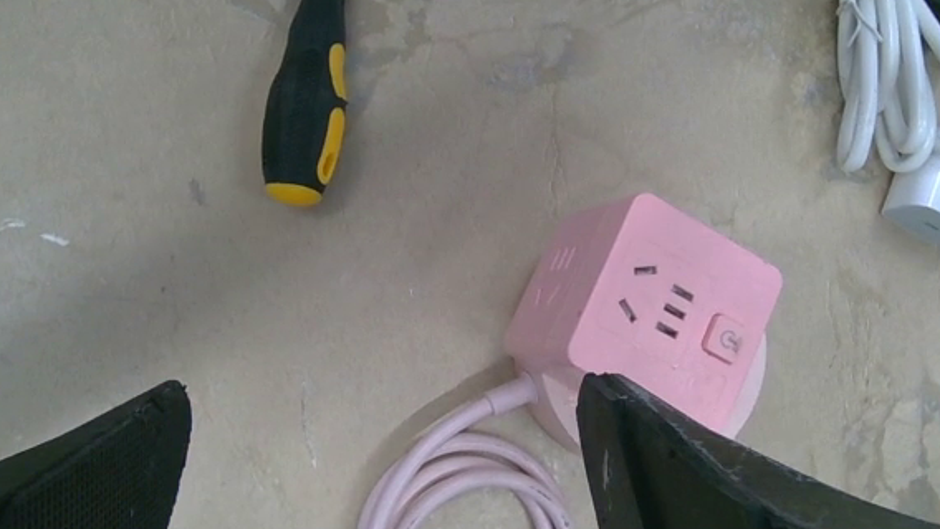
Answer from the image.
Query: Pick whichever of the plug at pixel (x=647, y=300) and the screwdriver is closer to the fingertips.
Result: plug
